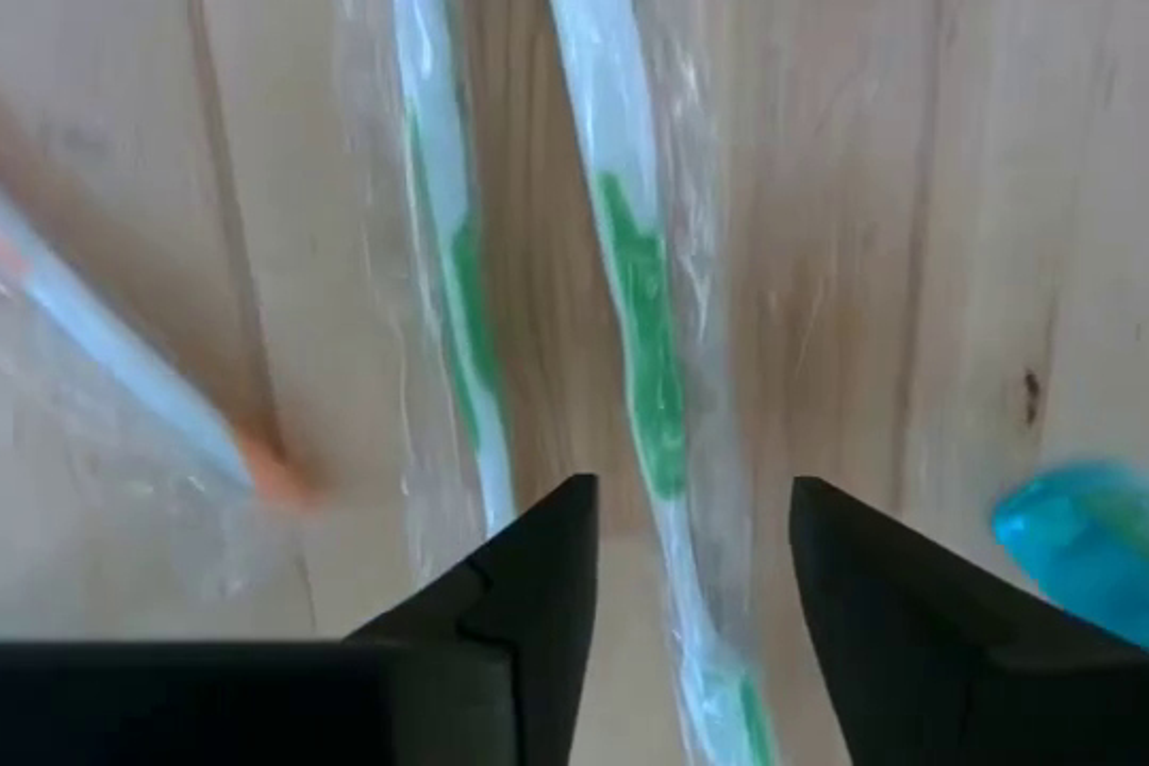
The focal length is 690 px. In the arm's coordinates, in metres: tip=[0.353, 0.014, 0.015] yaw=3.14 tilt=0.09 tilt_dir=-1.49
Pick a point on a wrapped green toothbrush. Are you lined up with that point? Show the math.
Wrapped green toothbrush: at (641, 341)
Where the gripper would land: (687, 446)
Error right in the image ≈ -0.009 m
Error up in the image ≈ 0.021 m
Image right, in the arm's axes = (cos(yaw), sin(yaw)) = (cos(3.14), sin(3.14)) = (-1.000, 0.002)
Image up, in the arm's axes = (-sin(yaw), cos(yaw)) = (-0.002, -1.000)
Move = error right × image right + error up × image up = -0.009 × (-1.000, 0.002) + 0.021 × (-0.002, -1.000) = (0.009, -0.021) m
Target = tip + move = (0.353, 0.014) + (0.009, -0.021) = (0.362, -0.007) m
Distance to move = √(0.009² + (-0.021)²) = 0.023 m
Lined up (within 0.02 m)? 0.023 ≥ 0.02, so no
